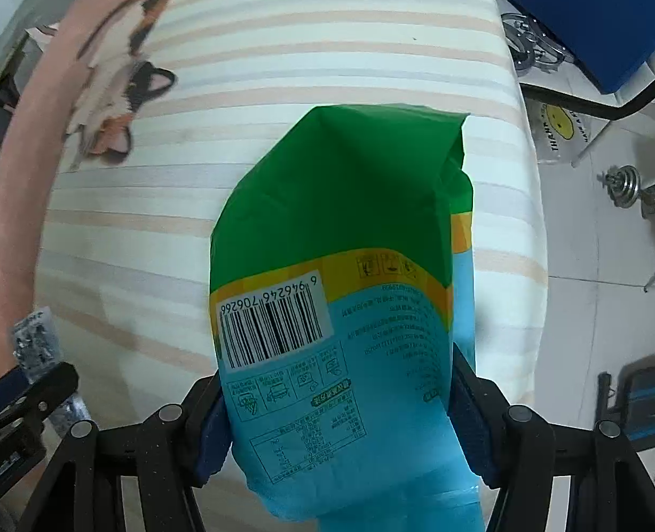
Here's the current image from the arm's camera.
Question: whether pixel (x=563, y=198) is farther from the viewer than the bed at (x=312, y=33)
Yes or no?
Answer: yes

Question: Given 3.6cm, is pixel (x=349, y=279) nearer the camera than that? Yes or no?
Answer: no

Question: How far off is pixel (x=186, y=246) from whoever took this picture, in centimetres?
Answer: It's about 20.2cm away.

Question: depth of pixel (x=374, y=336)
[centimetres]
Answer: 9.1cm or so.

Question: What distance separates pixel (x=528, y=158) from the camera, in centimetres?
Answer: Looks like 17.7cm.

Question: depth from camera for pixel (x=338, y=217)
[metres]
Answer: It's about 0.091m away.

